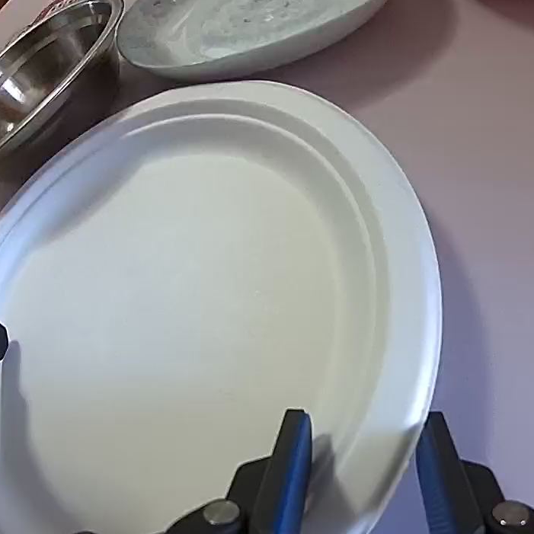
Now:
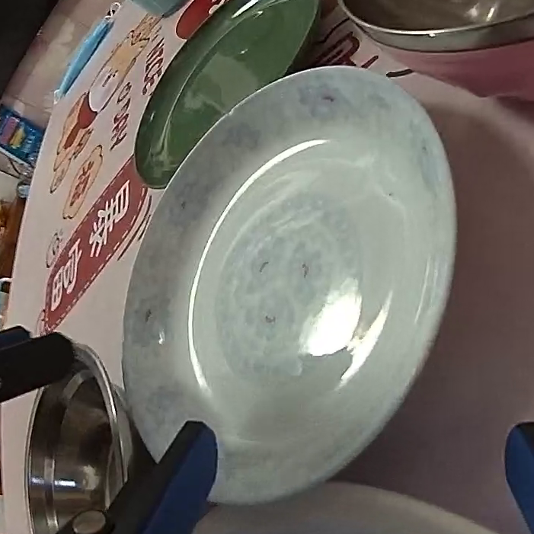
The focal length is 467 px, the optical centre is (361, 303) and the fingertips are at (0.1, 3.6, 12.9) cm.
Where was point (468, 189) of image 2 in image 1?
[408, 1]
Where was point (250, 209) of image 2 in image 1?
out of view
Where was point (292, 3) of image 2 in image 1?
out of view
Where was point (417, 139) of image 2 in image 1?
out of view
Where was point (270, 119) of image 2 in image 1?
out of view
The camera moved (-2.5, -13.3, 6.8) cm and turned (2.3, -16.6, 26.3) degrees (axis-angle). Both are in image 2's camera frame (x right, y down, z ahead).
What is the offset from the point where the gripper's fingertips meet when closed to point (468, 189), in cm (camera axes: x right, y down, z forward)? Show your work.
Match in image 1: (408, 1)
Lens distortion: too large to triangulate
Depth ≈ 15.9 cm
Right of the camera ≈ 3.8 cm
Down from the camera ≈ -4.1 cm
Offset = (right, down, depth) - fingertips = (3.8, -4.1, 15.9) - (0.1, 3.6, 12.9) = (3.7, -7.7, 3.0) cm
Between the fingers? no
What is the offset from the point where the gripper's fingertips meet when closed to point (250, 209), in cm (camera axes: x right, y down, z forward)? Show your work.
Match in image 1: out of view, so can't triangulate
Depth ≈ 21.5 cm
Right of the camera ≈ -5.3 cm
Down from the camera ≈ -4.5 cm
Offset = (right, down, depth) - fingertips = (-5.3, -4.5, 21.5) - (0.1, 3.6, 12.9) = (-5.4, -8.1, 8.6) cm
Between the fingers? no
